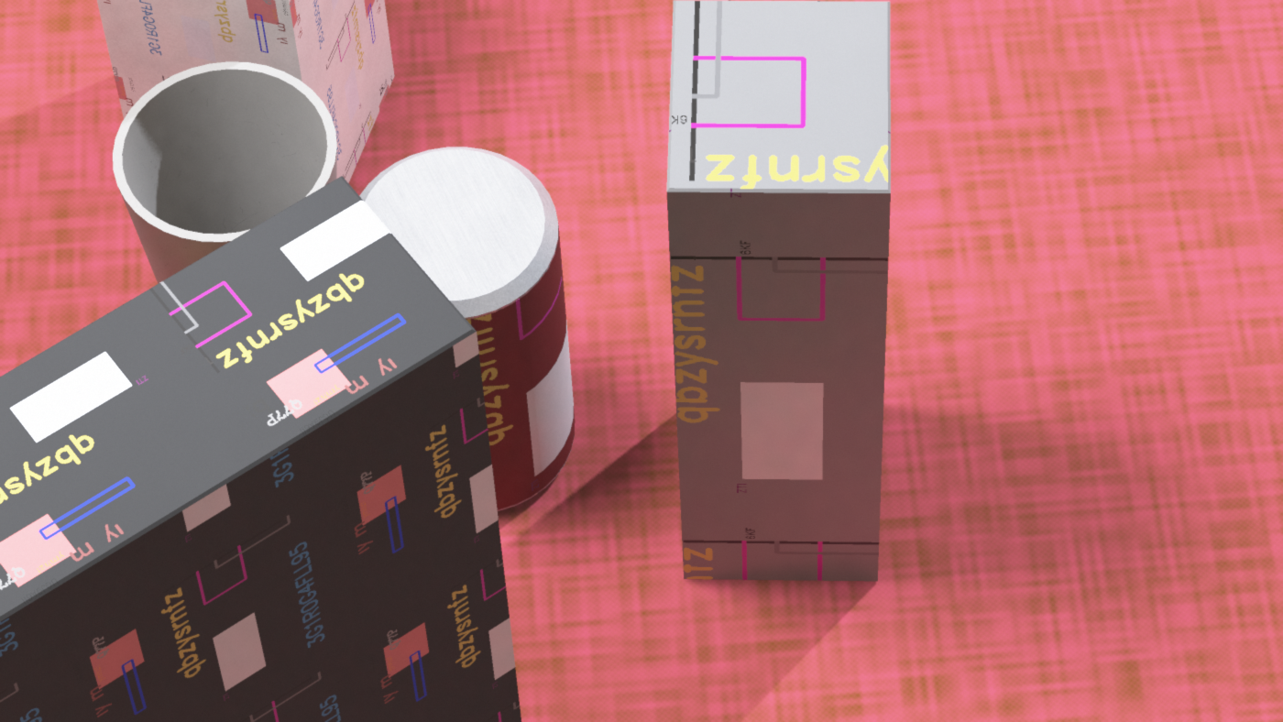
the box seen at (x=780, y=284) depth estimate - 3.9 feet
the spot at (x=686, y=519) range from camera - 4.2 feet
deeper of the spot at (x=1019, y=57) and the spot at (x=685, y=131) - the spot at (x=1019, y=57)
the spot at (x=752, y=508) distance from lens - 4.2 feet
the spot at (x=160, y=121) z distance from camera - 4.3 feet
